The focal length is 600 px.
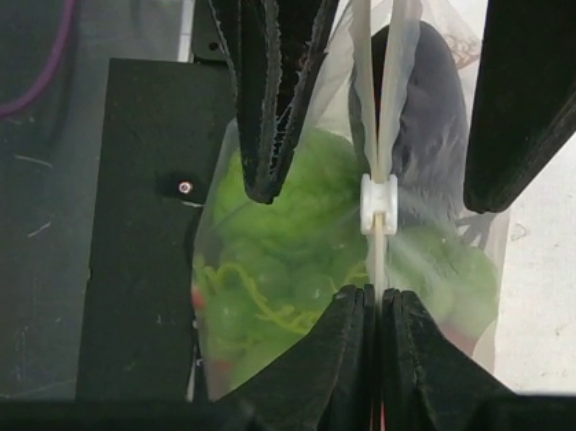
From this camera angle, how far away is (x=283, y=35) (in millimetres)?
107

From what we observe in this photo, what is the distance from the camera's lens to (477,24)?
0.424 metres

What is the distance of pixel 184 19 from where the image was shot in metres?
0.430

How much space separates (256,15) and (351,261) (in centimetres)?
11.1

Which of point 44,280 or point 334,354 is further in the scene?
point 44,280

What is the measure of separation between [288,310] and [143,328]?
0.205 m

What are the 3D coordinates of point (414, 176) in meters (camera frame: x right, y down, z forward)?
(0.041, -0.013, 0.191)

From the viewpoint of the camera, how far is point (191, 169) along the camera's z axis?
40.9cm

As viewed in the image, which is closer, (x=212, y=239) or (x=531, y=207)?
(x=212, y=239)

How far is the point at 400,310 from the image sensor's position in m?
0.119

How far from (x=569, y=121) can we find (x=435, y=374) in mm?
75

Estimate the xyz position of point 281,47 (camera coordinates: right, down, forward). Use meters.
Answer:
(-0.001, -0.030, 0.109)

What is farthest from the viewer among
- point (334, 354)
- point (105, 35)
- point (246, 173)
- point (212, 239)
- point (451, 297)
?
point (105, 35)

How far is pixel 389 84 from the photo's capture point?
0.169 metres

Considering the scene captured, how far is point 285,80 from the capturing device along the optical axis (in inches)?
4.45

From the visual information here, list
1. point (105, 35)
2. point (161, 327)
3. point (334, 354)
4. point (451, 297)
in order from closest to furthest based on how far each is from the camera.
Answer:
point (334, 354), point (451, 297), point (161, 327), point (105, 35)

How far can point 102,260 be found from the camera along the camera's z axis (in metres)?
0.404

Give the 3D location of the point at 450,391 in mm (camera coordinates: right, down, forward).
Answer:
(22, 24, 79)

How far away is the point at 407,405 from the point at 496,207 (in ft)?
0.274

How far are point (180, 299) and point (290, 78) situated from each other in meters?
0.301

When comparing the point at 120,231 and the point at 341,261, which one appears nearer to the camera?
the point at 341,261

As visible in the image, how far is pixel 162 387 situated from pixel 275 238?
20.7 cm

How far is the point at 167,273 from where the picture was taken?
399 millimetres
